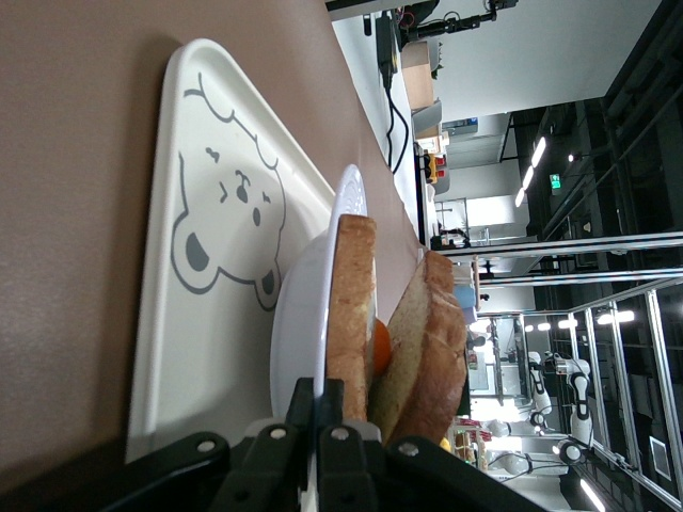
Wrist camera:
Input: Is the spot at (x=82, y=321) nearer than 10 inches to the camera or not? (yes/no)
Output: Yes.
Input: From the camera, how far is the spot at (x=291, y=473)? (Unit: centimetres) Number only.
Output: 10.6
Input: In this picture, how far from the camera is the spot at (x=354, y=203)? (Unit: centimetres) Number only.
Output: 25.1
